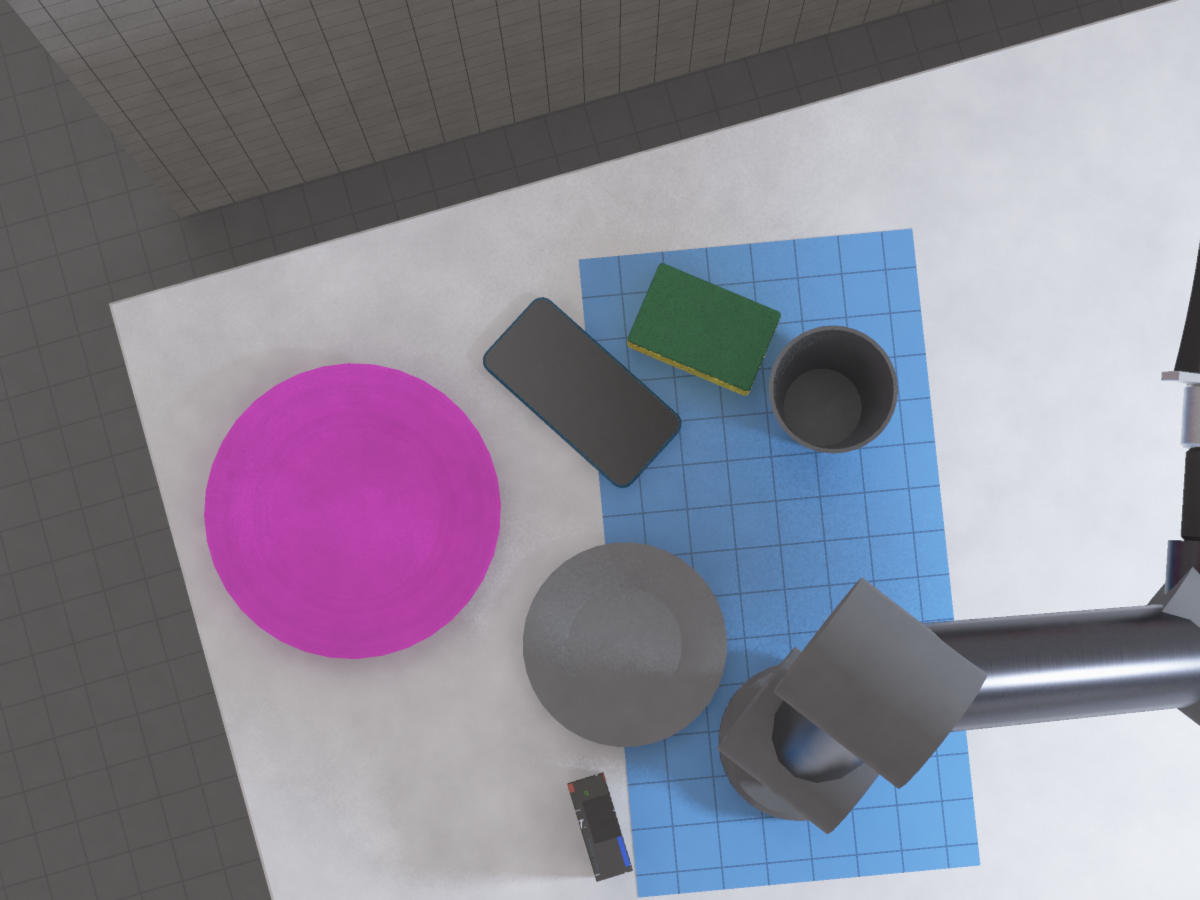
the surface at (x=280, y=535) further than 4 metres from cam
no
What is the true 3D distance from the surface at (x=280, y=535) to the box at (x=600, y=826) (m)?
0.33
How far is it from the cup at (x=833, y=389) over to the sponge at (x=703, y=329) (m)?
0.11
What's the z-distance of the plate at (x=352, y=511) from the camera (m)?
2.05
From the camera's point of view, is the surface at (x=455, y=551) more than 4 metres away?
no
